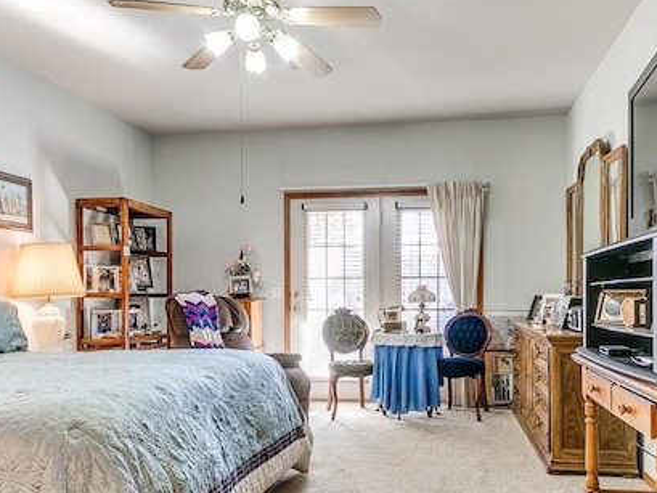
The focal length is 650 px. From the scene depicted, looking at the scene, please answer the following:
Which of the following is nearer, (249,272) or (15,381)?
(15,381)

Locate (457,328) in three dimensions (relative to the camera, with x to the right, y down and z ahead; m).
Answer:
(1.09, 0.70, 5.64)

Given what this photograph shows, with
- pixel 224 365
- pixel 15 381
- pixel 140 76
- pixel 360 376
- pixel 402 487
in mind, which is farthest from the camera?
pixel 360 376

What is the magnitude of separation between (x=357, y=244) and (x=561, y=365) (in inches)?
111

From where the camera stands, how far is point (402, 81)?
4898mm

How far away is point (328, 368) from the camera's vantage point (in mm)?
6016

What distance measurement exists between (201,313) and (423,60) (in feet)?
7.87

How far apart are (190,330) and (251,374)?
1.79 m

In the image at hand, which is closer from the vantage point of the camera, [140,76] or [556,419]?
[556,419]

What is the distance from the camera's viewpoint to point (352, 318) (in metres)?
5.76

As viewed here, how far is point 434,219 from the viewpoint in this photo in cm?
618

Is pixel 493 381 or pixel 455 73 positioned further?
pixel 493 381

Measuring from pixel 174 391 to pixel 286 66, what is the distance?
2808 mm

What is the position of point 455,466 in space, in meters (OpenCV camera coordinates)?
(0.76, 1.33, 3.97)

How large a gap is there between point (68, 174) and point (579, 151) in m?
4.09

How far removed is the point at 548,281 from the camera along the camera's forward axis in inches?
238

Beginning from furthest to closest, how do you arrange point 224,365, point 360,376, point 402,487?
point 360,376 > point 402,487 > point 224,365

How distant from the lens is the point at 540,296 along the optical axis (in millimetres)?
5805

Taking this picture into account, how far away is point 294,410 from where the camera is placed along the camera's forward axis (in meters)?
3.54

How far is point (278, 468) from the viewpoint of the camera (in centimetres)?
309

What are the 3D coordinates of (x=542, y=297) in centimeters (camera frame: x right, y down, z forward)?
(181, 44, 566)

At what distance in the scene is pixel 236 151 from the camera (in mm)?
6528

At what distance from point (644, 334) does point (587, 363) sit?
538 mm
